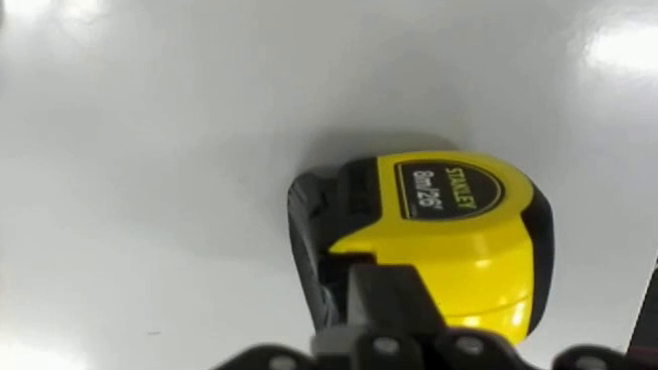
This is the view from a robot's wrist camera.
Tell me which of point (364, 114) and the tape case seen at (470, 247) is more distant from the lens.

Between point (364, 114) and the tape case seen at (470, 247), the object deeper in the scene is point (364, 114).

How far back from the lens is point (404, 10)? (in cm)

Point (404, 10) lies at roughly 26.1 cm from the camera.

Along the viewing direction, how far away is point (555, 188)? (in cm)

The distance between the camera and point (555, 188) comes out to 29.1 cm.

